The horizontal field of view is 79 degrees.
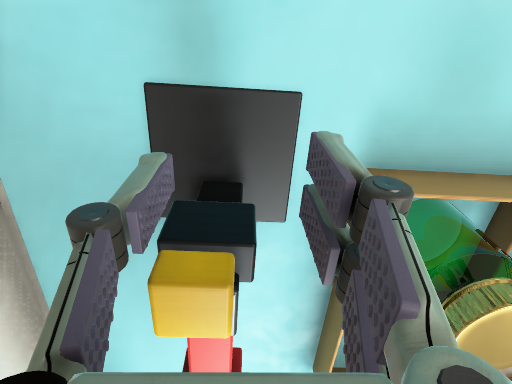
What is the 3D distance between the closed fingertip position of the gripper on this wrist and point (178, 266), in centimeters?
4.4

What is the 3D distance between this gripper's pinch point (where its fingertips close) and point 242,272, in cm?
4.0

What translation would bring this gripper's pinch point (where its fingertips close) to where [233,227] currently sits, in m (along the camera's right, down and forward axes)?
(-0.004, 0.017, 0.015)

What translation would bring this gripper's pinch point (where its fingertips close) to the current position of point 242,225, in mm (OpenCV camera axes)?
(1, 16, 17)

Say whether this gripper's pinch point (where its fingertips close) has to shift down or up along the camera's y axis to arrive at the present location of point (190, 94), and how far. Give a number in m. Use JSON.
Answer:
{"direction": "up", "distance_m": 0.061}

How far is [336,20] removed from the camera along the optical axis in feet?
0.585

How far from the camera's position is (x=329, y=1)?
174 millimetres

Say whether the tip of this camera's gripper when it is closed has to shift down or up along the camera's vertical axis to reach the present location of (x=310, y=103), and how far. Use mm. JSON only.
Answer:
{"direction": "up", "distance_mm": 57}

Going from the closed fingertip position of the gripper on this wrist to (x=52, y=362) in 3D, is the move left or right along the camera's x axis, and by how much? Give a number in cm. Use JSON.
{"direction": "left", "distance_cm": 3.0}

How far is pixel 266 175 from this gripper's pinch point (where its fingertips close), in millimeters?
95

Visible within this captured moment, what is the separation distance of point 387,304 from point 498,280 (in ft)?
0.508

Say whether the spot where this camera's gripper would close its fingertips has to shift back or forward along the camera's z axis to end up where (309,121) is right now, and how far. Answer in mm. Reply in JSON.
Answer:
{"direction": "forward", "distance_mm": 76}

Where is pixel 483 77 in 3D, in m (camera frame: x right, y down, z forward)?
(0.143, -0.072, 0.195)

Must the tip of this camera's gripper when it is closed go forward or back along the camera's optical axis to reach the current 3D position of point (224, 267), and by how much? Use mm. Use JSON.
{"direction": "back", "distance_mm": 31}

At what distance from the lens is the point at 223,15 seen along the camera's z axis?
176 mm

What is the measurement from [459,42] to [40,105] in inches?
10.29

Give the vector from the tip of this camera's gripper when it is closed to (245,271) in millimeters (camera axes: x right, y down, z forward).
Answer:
(2, 37, 13)

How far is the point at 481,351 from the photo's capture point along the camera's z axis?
0.172m

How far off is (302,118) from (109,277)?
6.21 inches

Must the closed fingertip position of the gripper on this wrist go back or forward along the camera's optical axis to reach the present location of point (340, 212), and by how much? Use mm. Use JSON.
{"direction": "back", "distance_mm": 31}
